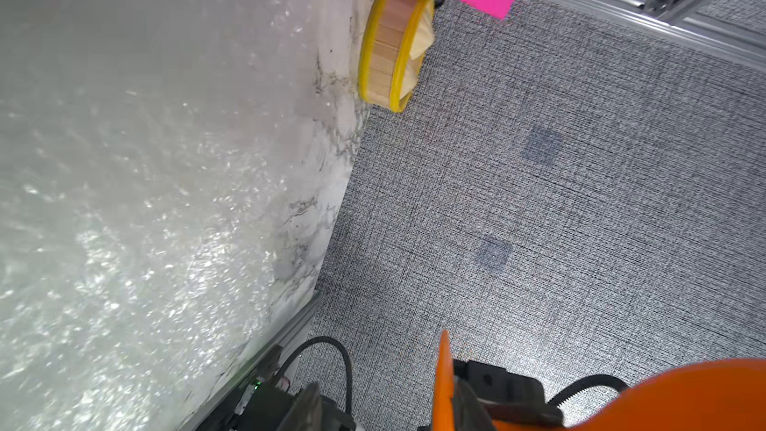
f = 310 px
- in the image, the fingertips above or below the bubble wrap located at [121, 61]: below
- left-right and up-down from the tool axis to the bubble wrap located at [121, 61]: left 109 mm, up 85 mm
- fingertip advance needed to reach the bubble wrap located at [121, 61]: 83 mm
